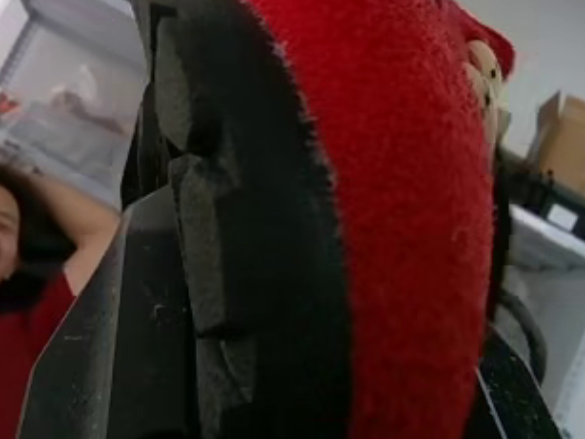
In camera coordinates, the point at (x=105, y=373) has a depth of 6.3 centimeters.
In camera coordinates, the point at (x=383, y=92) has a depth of 5.9 centimeters.
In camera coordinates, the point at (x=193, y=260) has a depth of 6.4 centimeters.
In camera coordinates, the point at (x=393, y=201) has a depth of 5.9 centimeters.
